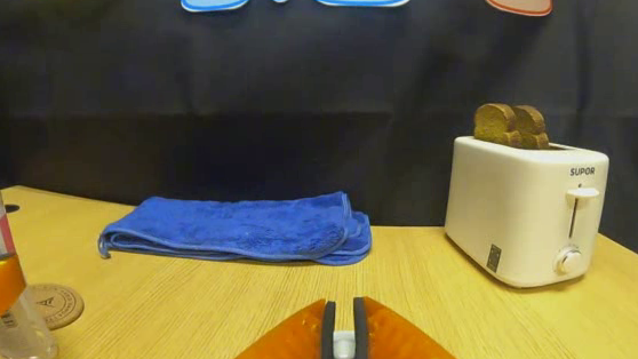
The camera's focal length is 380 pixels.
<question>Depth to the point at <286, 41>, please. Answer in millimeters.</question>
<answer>Roughly 491 mm from the viewpoint.</answer>
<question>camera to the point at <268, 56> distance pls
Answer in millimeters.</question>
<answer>It's roughly 498 mm from the lens.</answer>
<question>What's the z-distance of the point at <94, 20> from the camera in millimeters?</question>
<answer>The camera is 478 mm from the point at <94, 20>.</answer>
